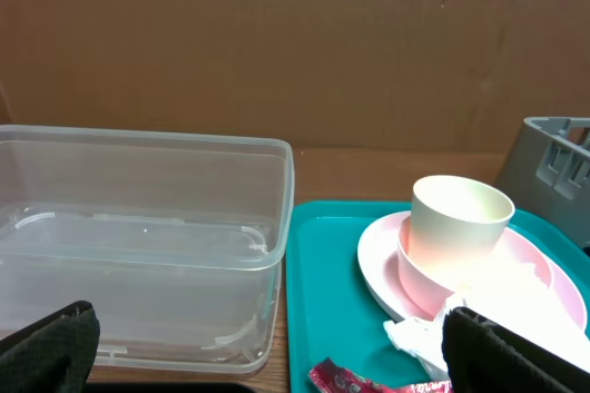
Determine the left-right offset of the pink bowl at pixel (424, 278) from the fingertips. Don't use digits.
right by twelve centimetres
how far till the fingertips are even with the pink bowl at pixel (424, 278)
Don't use digits.
fifteen centimetres
